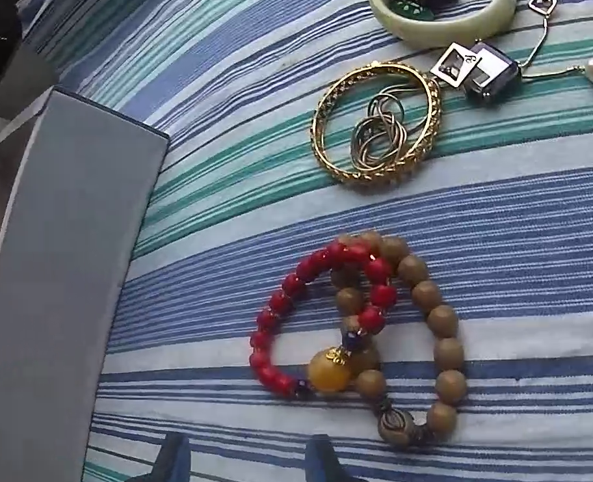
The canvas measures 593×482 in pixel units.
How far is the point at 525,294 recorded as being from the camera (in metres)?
0.12

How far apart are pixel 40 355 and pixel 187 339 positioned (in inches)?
3.96

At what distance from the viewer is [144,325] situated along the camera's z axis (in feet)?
0.78

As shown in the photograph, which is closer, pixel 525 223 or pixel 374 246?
pixel 525 223

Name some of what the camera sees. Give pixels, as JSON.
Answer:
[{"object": "red bead bracelet", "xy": [285, 311]}, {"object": "wooden bead bracelet", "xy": [439, 330]}, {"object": "gold bangle", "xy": [374, 124]}]

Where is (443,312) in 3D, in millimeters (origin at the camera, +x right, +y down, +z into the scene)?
(52, 23, 131)

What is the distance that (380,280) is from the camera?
0.15 m

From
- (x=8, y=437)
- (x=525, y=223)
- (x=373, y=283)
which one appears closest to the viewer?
(x=525, y=223)

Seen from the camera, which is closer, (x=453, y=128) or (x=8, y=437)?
(x=453, y=128)

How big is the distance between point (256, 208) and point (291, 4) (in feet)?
0.51

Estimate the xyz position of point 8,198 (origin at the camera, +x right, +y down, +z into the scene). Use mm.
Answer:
(-352, -74, 402)

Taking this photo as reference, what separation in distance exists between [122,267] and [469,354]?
21.7 cm

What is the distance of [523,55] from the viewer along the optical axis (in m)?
0.14

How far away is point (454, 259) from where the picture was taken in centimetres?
13.9

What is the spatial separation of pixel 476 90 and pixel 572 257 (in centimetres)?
7.6

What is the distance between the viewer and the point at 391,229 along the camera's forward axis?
15.8 cm

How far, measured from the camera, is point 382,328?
142 mm

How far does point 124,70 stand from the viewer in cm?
39.0
